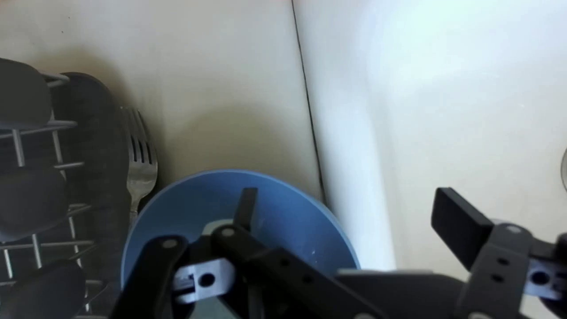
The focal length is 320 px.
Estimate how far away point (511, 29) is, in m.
0.37
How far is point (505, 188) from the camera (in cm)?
39.9
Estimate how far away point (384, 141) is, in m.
0.41
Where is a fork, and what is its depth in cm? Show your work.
Pixel: (142, 166)
Edge pixels: (129, 163), (157, 162)
Size in pixels = √((157 - 129)² + (163 - 162)²) = 28 px
Physical size ≈ 2.4 cm
Depth = focal length · physical size / size in pixels = 320 · 2.4 / 28 = 27.4 cm
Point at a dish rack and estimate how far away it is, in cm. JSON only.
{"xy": [35, 245], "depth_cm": 26.2}
